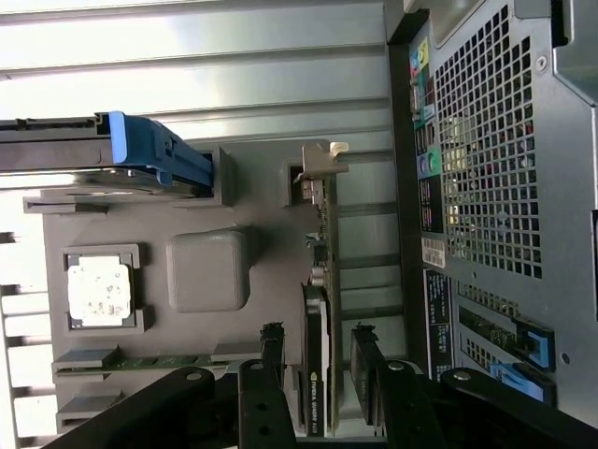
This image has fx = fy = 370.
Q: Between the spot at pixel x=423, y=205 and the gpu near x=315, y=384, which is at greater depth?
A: spot at pixel x=423, y=205
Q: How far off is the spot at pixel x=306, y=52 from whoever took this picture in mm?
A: 274
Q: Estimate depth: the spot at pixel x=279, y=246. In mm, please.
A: 278
